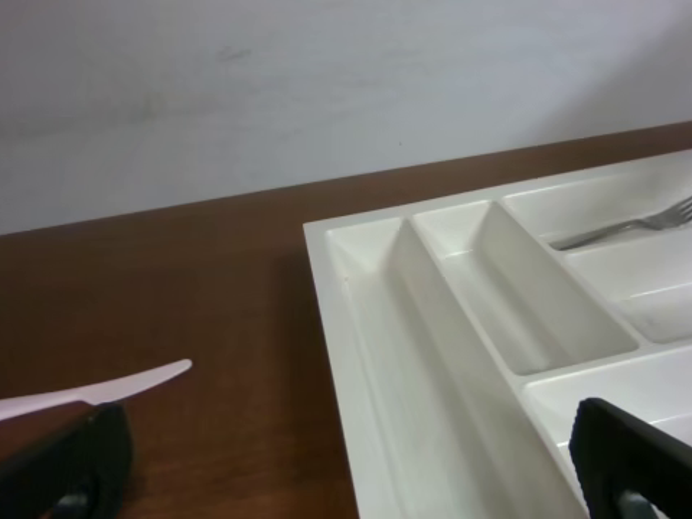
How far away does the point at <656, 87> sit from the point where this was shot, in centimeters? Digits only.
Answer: 60.6
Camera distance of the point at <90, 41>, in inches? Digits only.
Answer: 20.4
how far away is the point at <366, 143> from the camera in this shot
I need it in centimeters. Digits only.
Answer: 60.7
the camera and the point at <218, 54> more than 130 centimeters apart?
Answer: no
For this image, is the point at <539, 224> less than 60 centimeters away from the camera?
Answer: yes
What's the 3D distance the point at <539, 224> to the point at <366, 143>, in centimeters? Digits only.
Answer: 25.9
